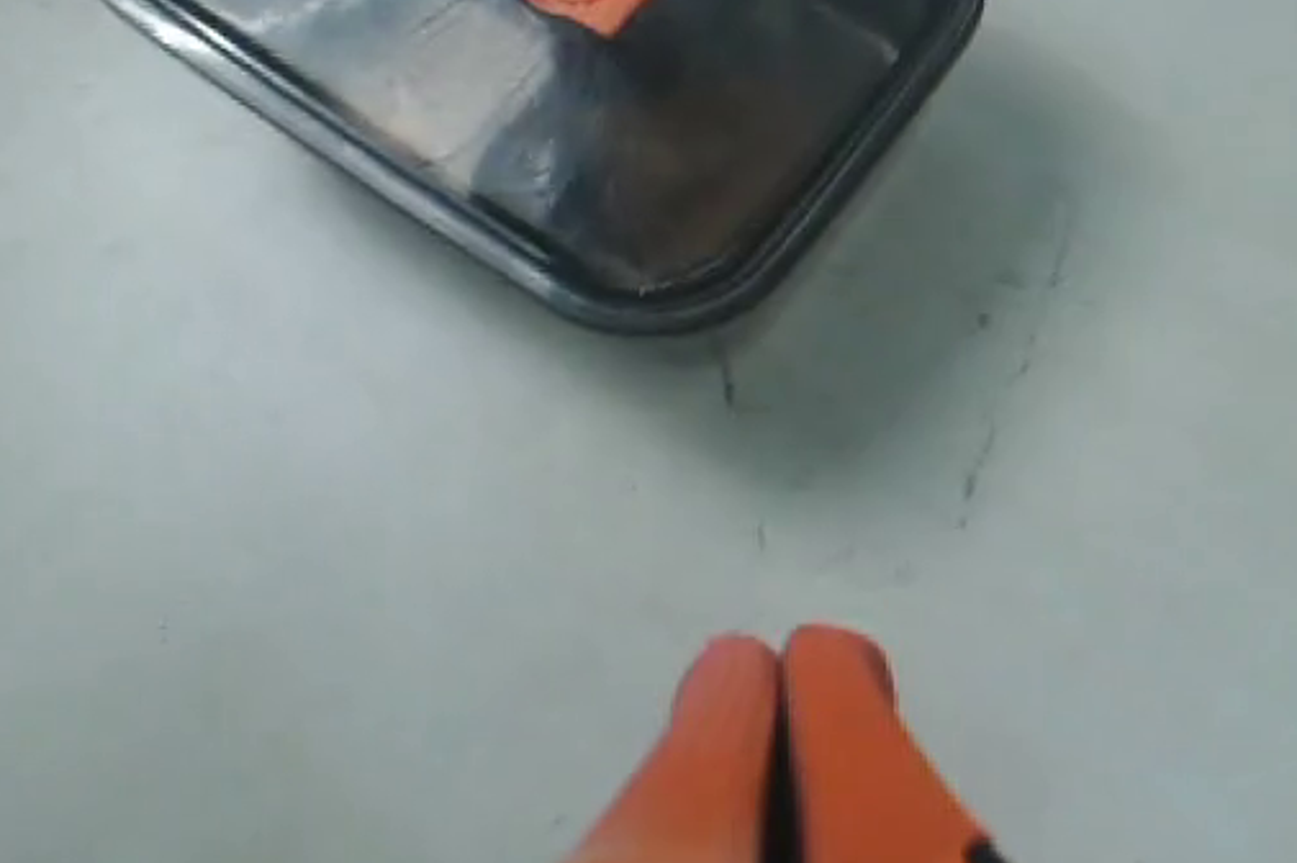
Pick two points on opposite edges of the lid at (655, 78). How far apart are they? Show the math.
Actual span: about 17.5 cm
Opposite edges: (214, 78), (936, 78)
Span in pixels = 936 - 214 = 722 px
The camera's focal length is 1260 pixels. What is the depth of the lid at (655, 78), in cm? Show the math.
Depth = focal length * actual span / span in pixels = 1260 * 17.5 / 722 = 30.5 cm
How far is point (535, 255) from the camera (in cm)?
29.6
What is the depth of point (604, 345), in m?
0.36
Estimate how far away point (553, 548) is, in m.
0.34
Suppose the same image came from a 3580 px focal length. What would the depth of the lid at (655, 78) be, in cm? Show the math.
Depth = focal length * actual span / span in pixels = 3580 * 17.5 / 722 = 86.8 cm
